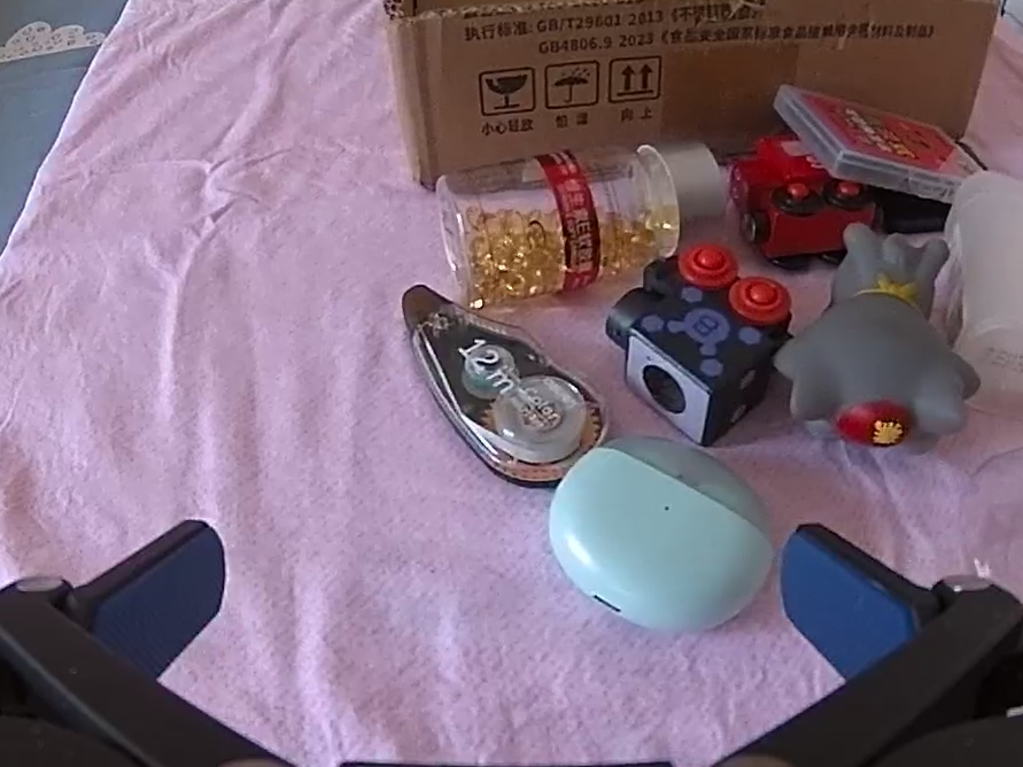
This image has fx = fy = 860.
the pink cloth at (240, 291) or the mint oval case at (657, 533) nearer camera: mint oval case
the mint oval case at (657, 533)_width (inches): 2.3
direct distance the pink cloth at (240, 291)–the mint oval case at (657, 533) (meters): 0.178
